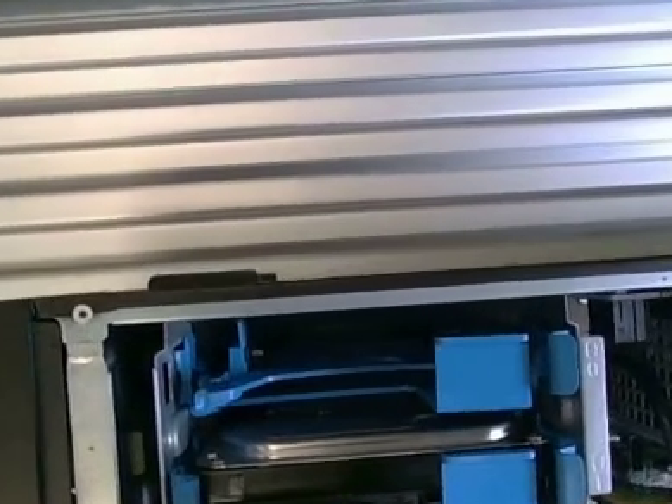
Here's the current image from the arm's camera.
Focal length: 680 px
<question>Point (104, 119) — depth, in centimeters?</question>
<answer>~34.3 cm</answer>
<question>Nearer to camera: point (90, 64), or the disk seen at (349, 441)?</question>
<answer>the disk seen at (349, 441)</answer>
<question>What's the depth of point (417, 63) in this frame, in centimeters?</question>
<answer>~35.3 cm</answer>
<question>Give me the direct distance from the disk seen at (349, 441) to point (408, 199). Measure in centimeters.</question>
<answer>~17.9 cm</answer>
